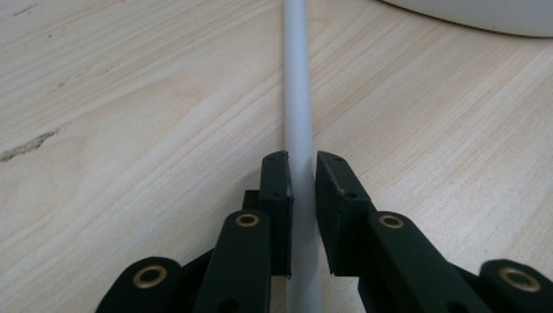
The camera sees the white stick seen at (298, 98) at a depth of 11.9 cm.
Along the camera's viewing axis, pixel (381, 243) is 6.3 cm out.
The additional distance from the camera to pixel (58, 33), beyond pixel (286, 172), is 6.2 cm.
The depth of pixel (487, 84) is 14.1 cm.
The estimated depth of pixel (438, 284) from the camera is 5.1 cm.
